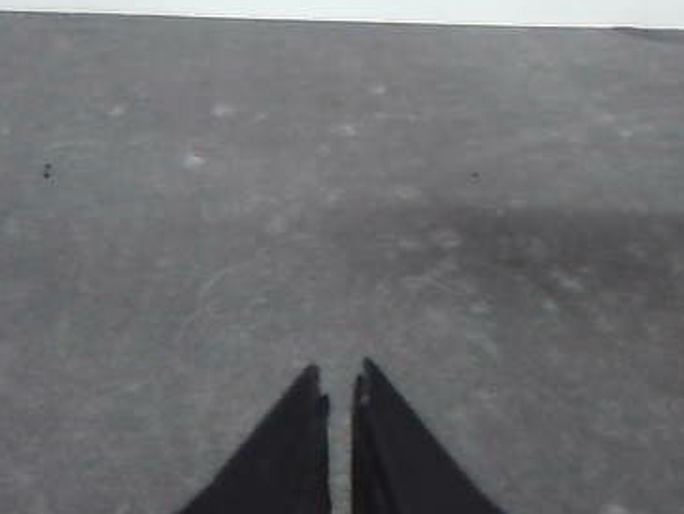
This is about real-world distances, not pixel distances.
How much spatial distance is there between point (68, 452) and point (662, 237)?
31.1 cm

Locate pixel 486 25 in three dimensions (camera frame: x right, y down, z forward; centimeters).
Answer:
(12.8, -20.5, 74.6)

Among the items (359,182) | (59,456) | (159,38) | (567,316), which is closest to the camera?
(59,456)

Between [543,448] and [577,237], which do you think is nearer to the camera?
[543,448]

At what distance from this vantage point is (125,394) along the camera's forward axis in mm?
321

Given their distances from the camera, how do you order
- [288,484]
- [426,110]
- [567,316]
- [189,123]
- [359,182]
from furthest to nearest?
[426,110], [189,123], [359,182], [567,316], [288,484]

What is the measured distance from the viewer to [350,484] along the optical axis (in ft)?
0.391

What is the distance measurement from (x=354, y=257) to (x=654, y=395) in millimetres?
145

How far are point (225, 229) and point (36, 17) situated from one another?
14.13 inches

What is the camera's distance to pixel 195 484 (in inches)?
11.30

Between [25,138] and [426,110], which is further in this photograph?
[426,110]

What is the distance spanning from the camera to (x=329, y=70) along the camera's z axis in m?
0.623

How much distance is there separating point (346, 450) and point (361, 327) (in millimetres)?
248

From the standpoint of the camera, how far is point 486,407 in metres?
0.330

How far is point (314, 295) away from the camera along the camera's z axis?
0.381 m

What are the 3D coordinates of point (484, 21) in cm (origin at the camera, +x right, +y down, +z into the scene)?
(12.5, -20.6, 74.0)

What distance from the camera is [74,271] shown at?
0.384 m

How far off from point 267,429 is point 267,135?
42.7cm

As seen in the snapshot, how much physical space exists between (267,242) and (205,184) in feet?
0.222

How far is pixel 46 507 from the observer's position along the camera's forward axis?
275 millimetres

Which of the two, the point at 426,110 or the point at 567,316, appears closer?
the point at 567,316

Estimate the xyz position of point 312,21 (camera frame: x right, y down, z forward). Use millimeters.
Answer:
(-25, -202, 722)

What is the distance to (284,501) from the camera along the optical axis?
9.1cm
